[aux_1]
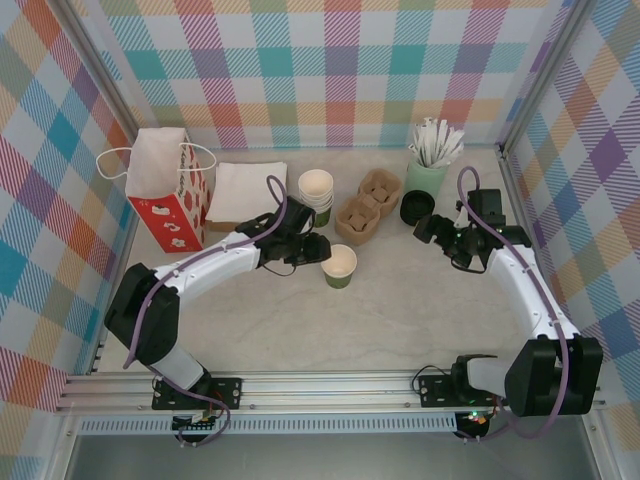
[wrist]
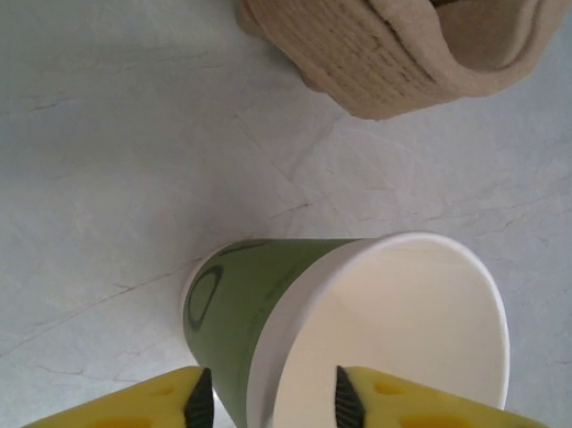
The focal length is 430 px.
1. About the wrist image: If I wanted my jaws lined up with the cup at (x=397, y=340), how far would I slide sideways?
Roughly 4.8 cm right for the cup at (x=397, y=340).
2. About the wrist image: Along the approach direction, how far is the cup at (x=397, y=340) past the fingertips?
6.1 cm more.
